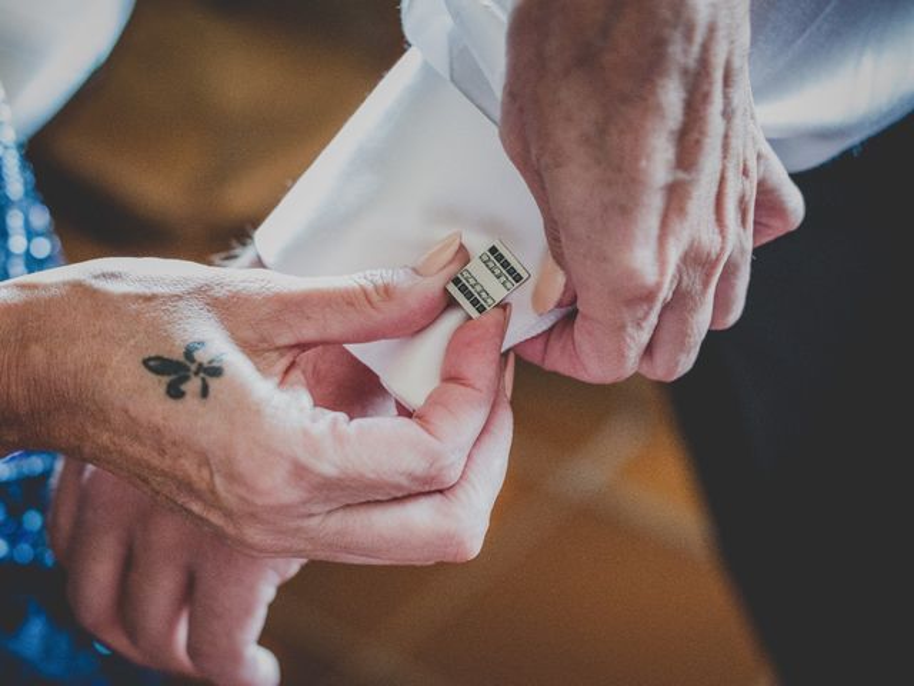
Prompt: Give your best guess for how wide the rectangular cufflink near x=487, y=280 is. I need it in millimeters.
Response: About 12 mm.

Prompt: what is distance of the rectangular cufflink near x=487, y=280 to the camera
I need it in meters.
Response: About 0.296 m.

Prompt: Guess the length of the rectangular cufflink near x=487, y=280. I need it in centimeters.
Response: About 1.7 cm.

